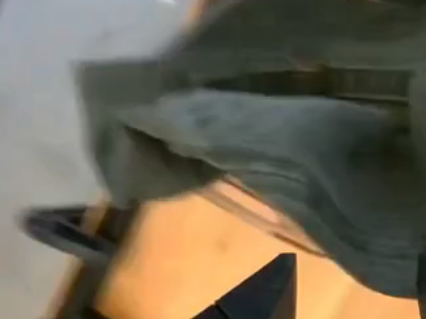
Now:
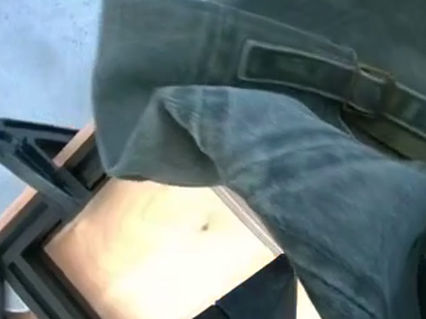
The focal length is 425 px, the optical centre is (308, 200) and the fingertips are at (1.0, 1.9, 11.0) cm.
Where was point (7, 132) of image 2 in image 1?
[42, 219]
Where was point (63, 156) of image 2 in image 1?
[91, 224]
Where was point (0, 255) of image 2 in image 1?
out of view
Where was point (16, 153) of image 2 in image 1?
[53, 233]
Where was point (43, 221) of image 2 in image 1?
[88, 282]
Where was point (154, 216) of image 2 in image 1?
[178, 251]
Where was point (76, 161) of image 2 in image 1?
[103, 226]
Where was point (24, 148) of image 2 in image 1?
[58, 227]
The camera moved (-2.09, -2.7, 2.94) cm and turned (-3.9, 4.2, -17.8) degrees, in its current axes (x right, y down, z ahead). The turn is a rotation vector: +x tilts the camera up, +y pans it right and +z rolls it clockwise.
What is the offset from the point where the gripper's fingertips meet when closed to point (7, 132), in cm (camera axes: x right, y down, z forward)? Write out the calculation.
In image 1: (42, 219)
Lens distortion: small
Without the rotation = (42, 219) rotated by (3.9, -4.2, 17.8) degrees = (7, 99)
Disparity in y = 99 − 132 = -33 px
Pixels from centre = 99 − 200 = -101 px
Depth = (focal length × move down − pixels from centre × move ahead) ÷ disparity = (425 × (-2.7) − (-101) × 2.94) ÷ (-33) = (-1147.5 − (-296.94)) ÷ (-33) = -850.56 ÷ (-33) = 25.8 cm
Right of the camera ≈ -18.5 cm
Down from the camera ≈ -4.2 cm
Offset = (right, down, depth) − fingertips = (-18.5, -4.2, 25.8) − (1.0, 1.9, 11.0) = (-19.5, -6.1, 14.8) cm
Between the fingers? no
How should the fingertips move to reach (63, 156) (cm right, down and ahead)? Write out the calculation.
In image 1: (91, 224)
Lens distortion: small
Without the rotation = (91, 224) rotated by (3.9, -4.2, 17.8) degrees = (57, 120)
Disparity in y = 120 − 156 = -36 px
Pixels from centre = 120 − 200 = -80 px
Depth = (focal length × move down − pixels from centre × move ahead) ÷ disparity = (425 × (-2.7) − (-80) × 2.94) ÷ (-36) = (-1147.5 − (-235.2)) ÷ (-36) = -912.3 ÷ (-36) = 25.3 cm
Right of the camera ≈ -14.7 cm
Down from the camera ≈ -2.7 cm
Offset = (right, down, depth) − fingertips = (-14.7, -2.7, 25.3) − (1.0, 1.9, 11.0) = (-15.7, -4.6, 14.3) cm
Between the fingers? no
